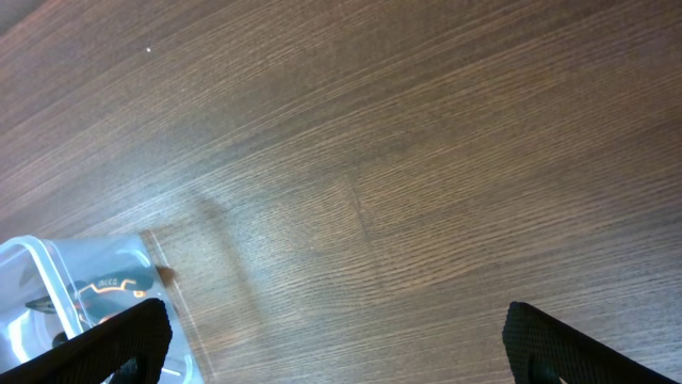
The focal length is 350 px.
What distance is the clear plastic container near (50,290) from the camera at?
22.2 centimeters

